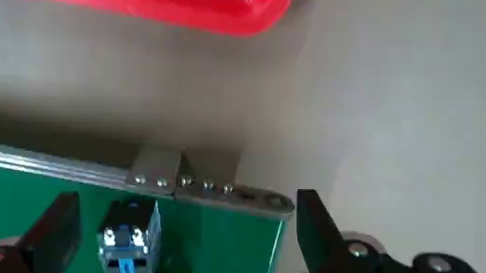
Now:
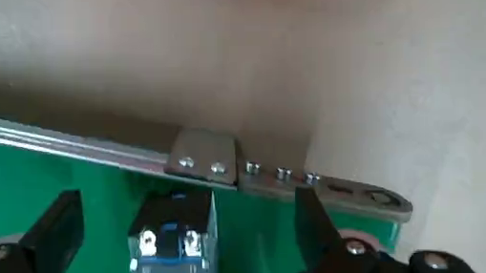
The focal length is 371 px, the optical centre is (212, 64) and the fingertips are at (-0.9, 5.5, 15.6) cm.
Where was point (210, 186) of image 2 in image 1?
[155, 196]
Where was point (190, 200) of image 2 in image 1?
[139, 208]
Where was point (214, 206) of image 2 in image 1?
[157, 211]
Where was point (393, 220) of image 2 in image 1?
[280, 220]
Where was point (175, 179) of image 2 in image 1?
[131, 192]
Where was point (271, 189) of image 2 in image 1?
[198, 198]
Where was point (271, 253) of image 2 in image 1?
[198, 243]
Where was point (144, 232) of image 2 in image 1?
[107, 230]
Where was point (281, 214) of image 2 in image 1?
[203, 216]
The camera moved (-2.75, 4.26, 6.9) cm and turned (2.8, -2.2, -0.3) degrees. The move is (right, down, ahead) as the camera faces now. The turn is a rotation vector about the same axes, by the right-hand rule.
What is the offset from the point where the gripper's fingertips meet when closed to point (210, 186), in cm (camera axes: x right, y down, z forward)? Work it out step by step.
Same point in image 1: (155, 196)
Lens distortion: small
Without the rotation = (155, 196) rotated by (-2.8, 2.2, 0.3) degrees = (168, 216)
Shift in x = 168 − 210 = -42 px
Pixels from centre = 168 − 212 = -44 px
Depth = (focal length × move right − pixels from centre × move ahead) ÷ shift = (371 × (-2.75) − (-44) × 6.9) ÷ (-42) = (-1020.25 − (-303.6)) ÷ (-42) = -716.65 ÷ (-42) = 17.1 cm
Right of the camera = (x − centre x) × depth ÷ focal length = (210 − 212) × 17.1 ÷ 371 = -0.1 cm
Down from the camera = (y − centre y) × depth ÷ focal length = (186 − 64) × 17.1 ÷ 371 = 5.6 cm
Offset = (right, down, depth) − fingertips = (-0.1, 5.6, 17.1) − (-0.9, 5.5, 15.6) = (0.8, 0.1, 1.5) cm
Between the fingers? maybe
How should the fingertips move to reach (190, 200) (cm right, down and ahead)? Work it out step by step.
Same point in image 1: (139, 208)
Lens distortion: small
Without the rotation = (139, 208) rotated by (-2.8, 2.2, 0.3) degrees = (152, 228)
Shift in x = 152 − 190 = -38 px
Pixels from centre = 152 − 212 = -60 px
Depth = (focal length × move right − pixels from centre × move ahead) ÷ shift = (371 × (-2.75) − (-60) × 6.9) ÷ (-38) = (-1020.25 − (-414)) ÷ (-38) = -606.25 ÷ (-38) = 16.0 cm
Right of the camera = (x − centre x) × depth ÷ focal length = (190 − 212) × 16.0 ÷ 371 = -0.9 cm
Down from the camera = (y − centre y) × depth ÷ focal length = (200 − 64) × 16.0 ÷ 371 = 5.9 cm
Offset = (right, down, depth) − fingertips = (-0.9, 5.9, 16.0) − (-0.9, 5.5, 15.6) = (0.0, 0.4, 0.4) cm
Between the fingers? yes
